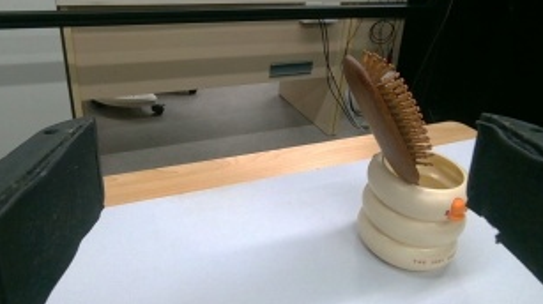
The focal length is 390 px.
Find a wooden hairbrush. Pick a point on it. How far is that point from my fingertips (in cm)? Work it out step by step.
Where the fingertips would meet: at (277, 131), depth ≈ 11.4 cm
Wooden hairbrush: at (377, 85), depth ≈ 32.2 cm
Ahead = object depth - fingertip depth = 32.2 - 11.4 = 20.8 cm
Right of the fingertips ≈ 10.2 cm
Down from the fingertips ≈ -2.5 cm
Total distance = sqrt(ahead^2 + right^2 + down^2) = sqrt(20.8^2 + 10.2^2 + (-2.5)^2) = 23.3 cm
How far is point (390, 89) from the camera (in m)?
0.322
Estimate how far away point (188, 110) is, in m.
2.132
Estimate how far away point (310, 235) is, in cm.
43.2
